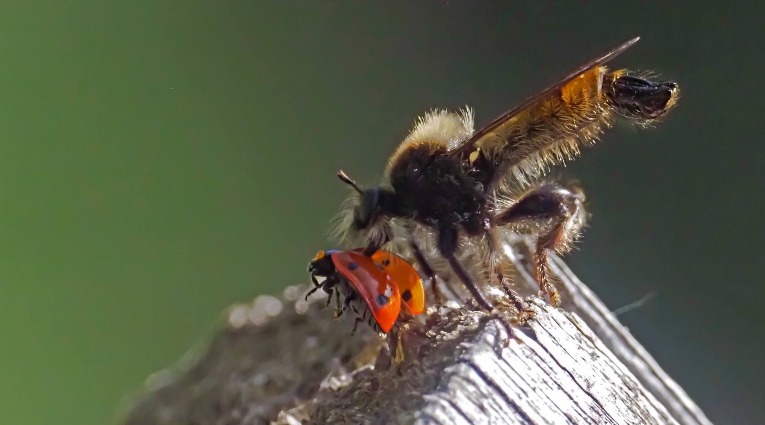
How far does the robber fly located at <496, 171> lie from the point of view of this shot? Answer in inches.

1.6 inches.

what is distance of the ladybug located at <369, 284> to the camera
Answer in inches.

1.3 inches.

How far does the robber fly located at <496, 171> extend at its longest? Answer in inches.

0.8 inches.

